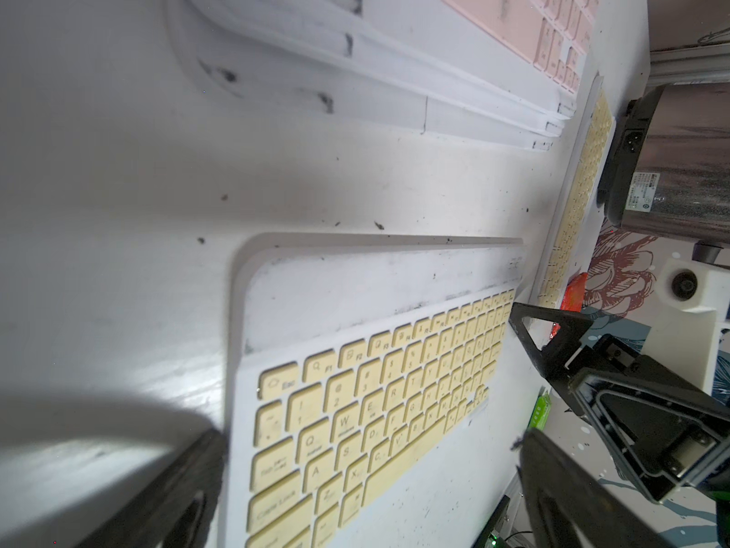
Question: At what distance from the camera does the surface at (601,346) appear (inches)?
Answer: 10.5 inches

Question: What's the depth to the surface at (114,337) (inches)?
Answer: 2.7 inches

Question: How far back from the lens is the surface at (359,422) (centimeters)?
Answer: 13.6 centimeters

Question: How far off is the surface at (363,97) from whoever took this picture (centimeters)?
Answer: 9.0 centimeters

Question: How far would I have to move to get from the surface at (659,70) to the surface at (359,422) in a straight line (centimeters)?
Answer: 75.7 centimeters

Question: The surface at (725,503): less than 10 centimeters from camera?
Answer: no

